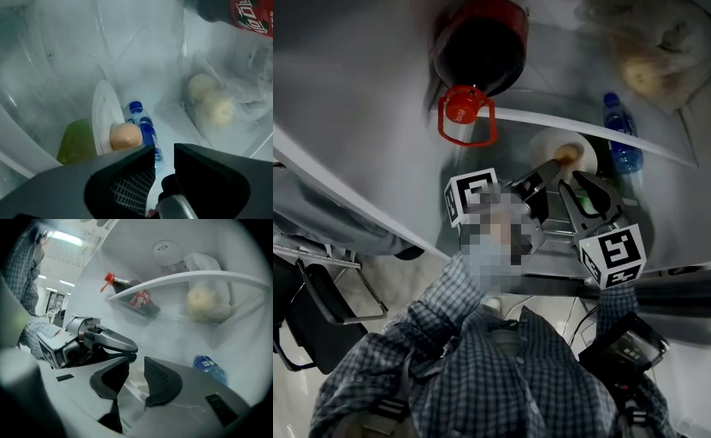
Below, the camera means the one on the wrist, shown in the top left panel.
Input: which is nearer, pixel <164, 31> or pixel <62, 147>
Output: Pixel <164, 31>
Input: How far into the scene is pixel <184, 47>, counting from the camera? Use inches.
Output: About 11.0 inches
Input: Distance of pixel <234, 63> from the lens? Use inches.
Output: About 12.0 inches
Input: Need the farther of pixel <231, 116> and pixel <210, 44> from the camera.
Output: Pixel <210, 44>
Input: Q: distance between pixel <184, 47> and pixel <62, 147>? Use inches.
Output: About 15.8 inches
Input: Report the point-to-point distance between pixel <231, 116> and pixel <164, 31>. Use inches.
Output: About 10.3 inches
Input: Depth of pixel <177, 113> from the viewer? Use inches.
Output: About 15.8 inches
